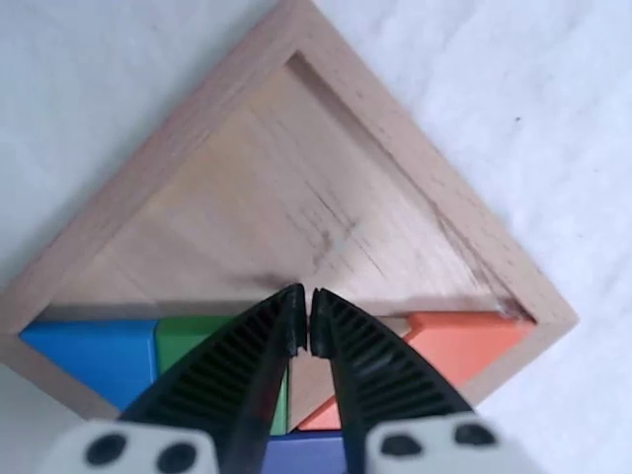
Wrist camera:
[request] Depth estimate for the tray at column 159, row 163, please. (Unit: centimeters) Return JSON.
[reply] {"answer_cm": 10.5}
[request] Depth estimate for the point at column 463, row 385, please. (Unit: centimeters) Return JSON.
[reply] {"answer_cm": 12.8}
[request] Depth estimate for the point at column 145, row 248, please. (Unit: centimeters) Return JSON.
[reply] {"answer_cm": 11.3}
